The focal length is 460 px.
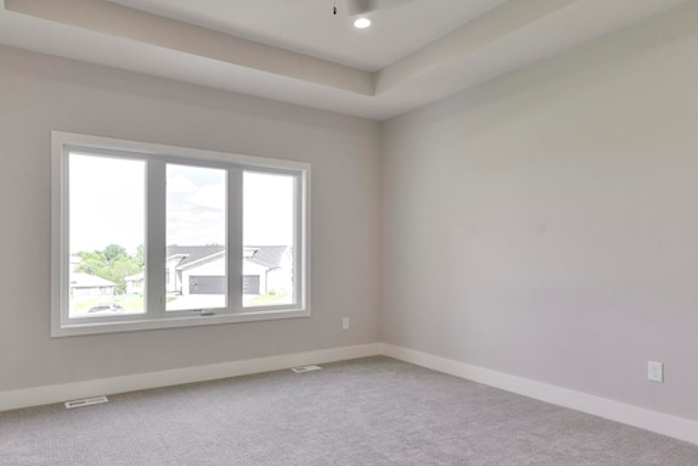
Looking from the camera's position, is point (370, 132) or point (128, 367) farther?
point (370, 132)

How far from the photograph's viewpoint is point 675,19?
3054 mm

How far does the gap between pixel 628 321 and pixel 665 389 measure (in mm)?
456

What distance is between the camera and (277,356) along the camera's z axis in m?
4.44

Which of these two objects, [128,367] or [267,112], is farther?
[267,112]

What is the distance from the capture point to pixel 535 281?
12.4 feet

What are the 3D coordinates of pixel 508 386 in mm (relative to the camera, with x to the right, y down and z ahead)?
(1326, 1295, 3871)

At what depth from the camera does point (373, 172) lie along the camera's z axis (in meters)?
5.26

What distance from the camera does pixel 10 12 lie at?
279cm

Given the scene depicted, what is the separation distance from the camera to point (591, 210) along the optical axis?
3430 millimetres

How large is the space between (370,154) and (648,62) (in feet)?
8.83

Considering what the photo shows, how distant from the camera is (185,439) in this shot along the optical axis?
2689 mm

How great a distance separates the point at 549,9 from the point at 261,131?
2.57 meters

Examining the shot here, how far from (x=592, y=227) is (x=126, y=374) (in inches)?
149

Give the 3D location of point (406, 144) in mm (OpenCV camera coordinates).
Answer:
(599, -943, 5004)

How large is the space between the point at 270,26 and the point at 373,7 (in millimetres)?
1128

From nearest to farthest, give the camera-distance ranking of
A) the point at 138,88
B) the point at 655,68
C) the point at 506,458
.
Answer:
the point at 506,458 < the point at 655,68 < the point at 138,88

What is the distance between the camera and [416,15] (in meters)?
3.44

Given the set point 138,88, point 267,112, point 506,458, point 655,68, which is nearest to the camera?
point 506,458

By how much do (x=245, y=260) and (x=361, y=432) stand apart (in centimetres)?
216

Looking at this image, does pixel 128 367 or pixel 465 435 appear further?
pixel 128 367

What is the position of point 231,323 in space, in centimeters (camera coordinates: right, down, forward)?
(-112, 86, 421)

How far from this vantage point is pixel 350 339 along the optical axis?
16.4 ft
